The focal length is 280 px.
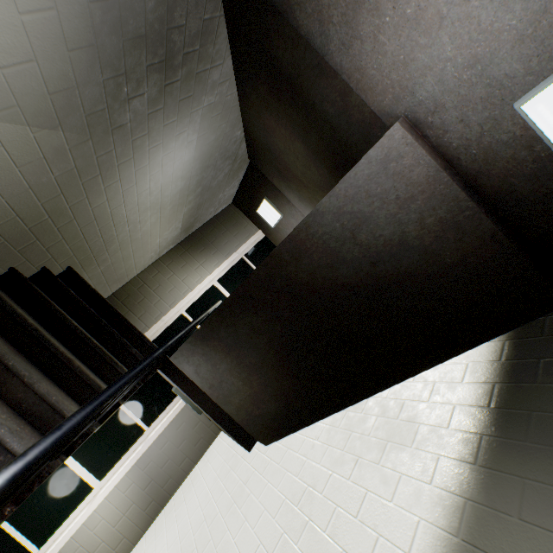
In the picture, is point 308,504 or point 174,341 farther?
point 308,504

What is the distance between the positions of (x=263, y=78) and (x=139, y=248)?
2977mm

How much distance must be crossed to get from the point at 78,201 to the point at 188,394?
235 cm

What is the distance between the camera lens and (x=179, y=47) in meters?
2.00

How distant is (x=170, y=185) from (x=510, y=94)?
326 centimetres

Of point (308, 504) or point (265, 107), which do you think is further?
point (265, 107)

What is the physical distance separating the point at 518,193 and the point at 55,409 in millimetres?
3052

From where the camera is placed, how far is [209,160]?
3.77 meters

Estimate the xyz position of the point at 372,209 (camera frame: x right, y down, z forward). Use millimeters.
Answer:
(630, -438, 1808)

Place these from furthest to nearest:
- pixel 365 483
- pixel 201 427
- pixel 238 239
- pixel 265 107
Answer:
pixel 238 239
pixel 201 427
pixel 265 107
pixel 365 483

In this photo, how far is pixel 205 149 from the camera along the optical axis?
3436mm

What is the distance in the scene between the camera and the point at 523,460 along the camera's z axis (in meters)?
1.27

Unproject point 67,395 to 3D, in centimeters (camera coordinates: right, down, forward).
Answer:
(-151, 86, 201)

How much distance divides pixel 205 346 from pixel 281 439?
134cm

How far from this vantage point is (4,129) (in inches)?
59.6

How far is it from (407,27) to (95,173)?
93.5 inches

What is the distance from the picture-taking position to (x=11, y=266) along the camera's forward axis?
237 cm

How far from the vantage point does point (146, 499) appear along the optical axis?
4086mm

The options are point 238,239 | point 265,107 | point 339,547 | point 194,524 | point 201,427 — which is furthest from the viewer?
point 238,239

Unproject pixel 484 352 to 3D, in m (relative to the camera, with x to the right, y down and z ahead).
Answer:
(1.40, 0.51, 1.87)

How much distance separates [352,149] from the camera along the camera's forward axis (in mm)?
2186

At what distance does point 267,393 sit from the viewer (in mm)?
2824

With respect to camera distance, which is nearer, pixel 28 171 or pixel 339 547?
pixel 339 547
